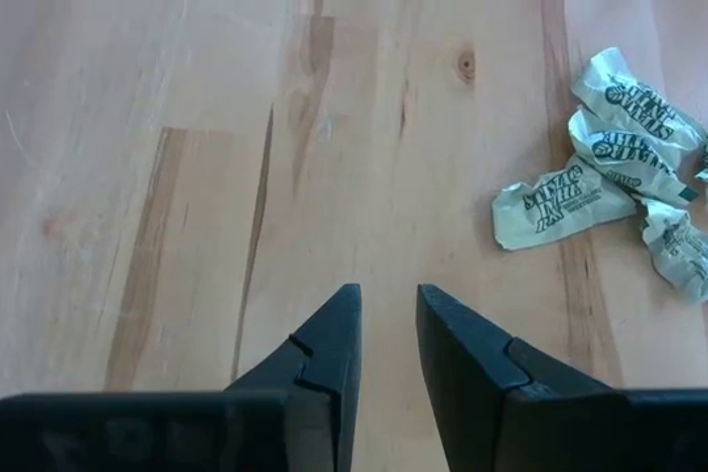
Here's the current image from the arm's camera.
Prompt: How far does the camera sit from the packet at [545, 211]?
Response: 16.6 centimeters

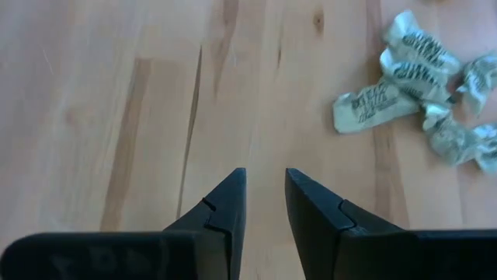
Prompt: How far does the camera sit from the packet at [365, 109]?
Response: 16.3 centimeters

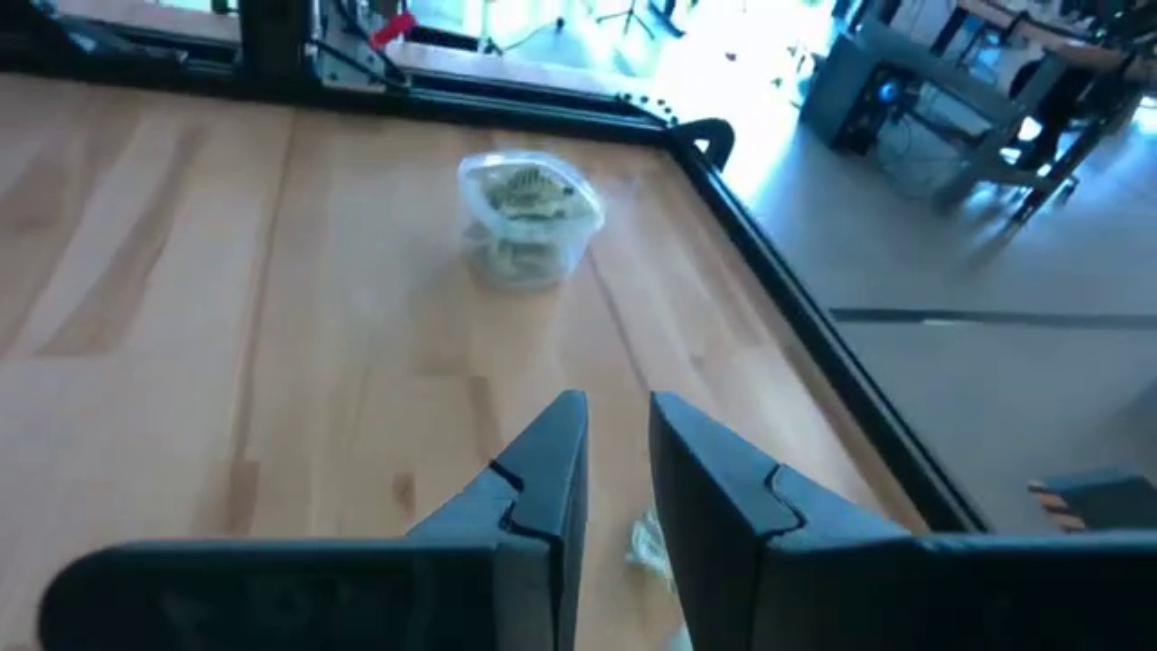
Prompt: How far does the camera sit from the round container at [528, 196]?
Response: 36.8 centimeters

